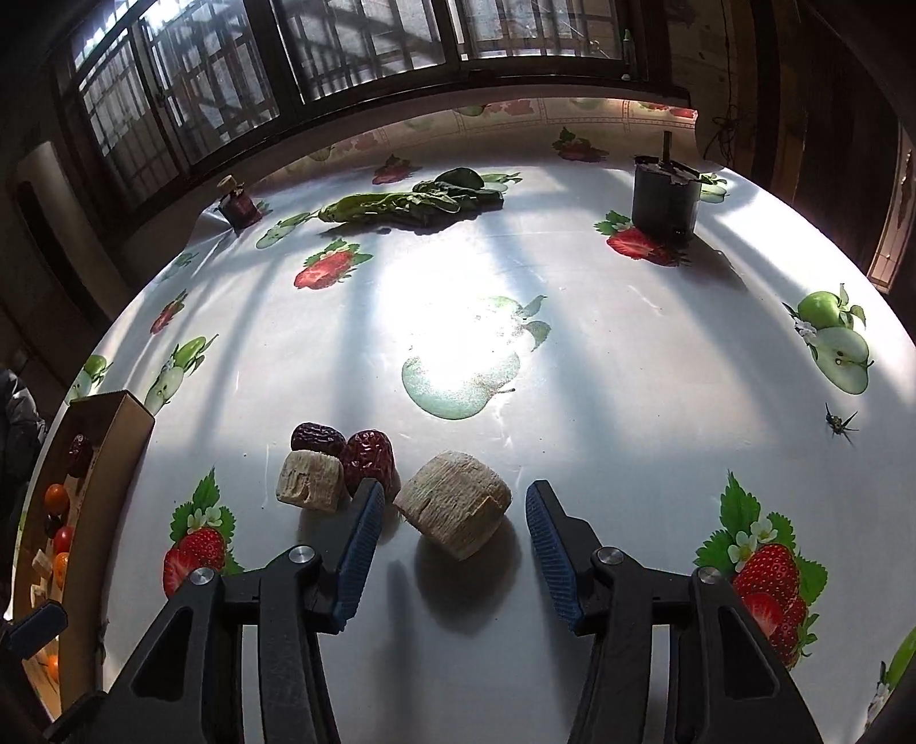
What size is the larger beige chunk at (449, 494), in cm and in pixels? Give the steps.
Real size ≈ 3.3 cm
Edge pixels: (419, 469), (494, 533)
Apparent size = √((494 − 419)² + (533 − 469)²) = 99 px
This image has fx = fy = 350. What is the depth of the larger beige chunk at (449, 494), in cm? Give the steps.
Depth = focal length × real size / apparent size = 350 × 3.3 / 99 = 11.7 cm
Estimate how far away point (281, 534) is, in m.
0.140
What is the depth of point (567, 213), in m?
0.270
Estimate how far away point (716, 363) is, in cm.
15.0
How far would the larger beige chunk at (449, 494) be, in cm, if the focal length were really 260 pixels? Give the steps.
Depth = focal length × real size / apparent size = 260 × 3.3 / 99 = 8.7 cm
